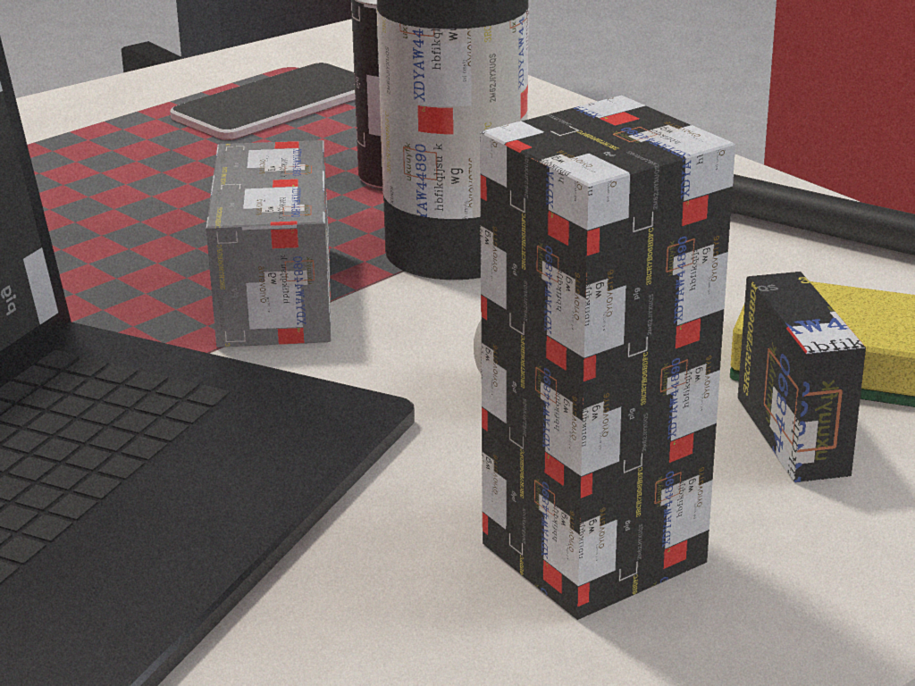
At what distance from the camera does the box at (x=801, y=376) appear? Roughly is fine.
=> ~80 centimetres.
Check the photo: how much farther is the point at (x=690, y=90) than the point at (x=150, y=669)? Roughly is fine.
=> ~255 centimetres.
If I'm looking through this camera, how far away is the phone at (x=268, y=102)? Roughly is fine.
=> ~128 centimetres.
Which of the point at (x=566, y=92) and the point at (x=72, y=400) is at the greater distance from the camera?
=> The point at (x=566, y=92).
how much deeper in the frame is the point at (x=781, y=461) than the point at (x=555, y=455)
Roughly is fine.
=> ~13 centimetres.
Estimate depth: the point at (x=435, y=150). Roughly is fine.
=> ~99 centimetres.
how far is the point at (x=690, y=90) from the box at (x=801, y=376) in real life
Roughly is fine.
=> ~250 centimetres.
